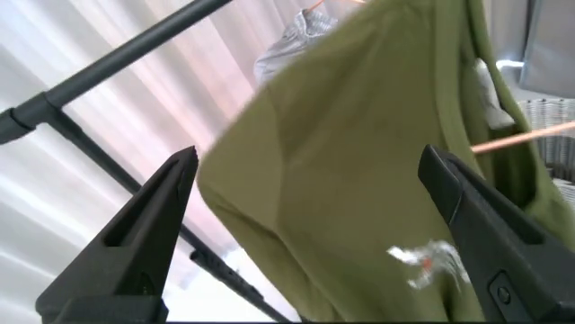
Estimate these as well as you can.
### Guess how far point (41, 187) is from the lens. Reply in plain English.
The camera sees point (41, 187) at a depth of 0.983 m.

### Determine whether point (223, 123) is located at a distance greater than 0.7 m from the camera.
yes

### What distance separates point (113, 69) from the camera? Reply in plain English.
Point (113, 69) appears at a camera distance of 0.406 m.

### Kindly provide the distance between point (113, 69) and point (41, 187). Reply in plain English.
The real-world distance between point (113, 69) and point (41, 187) is approximately 0.855 m.

### does point (137, 87) exceed 2 m in distance from the camera
no

### Range to point (223, 89)? Reply in plain English.
From the viewpoint of this photo, point (223, 89) is 1.098 m away.

